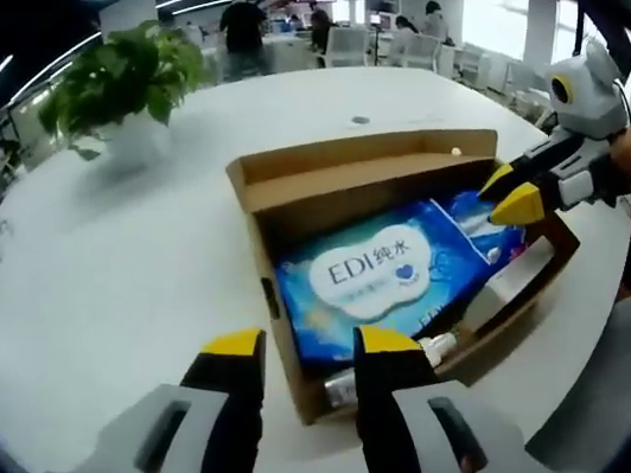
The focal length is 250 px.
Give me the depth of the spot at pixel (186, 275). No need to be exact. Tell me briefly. 25 centimeters.
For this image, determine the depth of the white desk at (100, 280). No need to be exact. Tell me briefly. Estimated at 24 centimeters.
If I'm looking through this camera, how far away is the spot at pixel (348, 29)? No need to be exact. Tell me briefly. Depth: 184 centimeters.
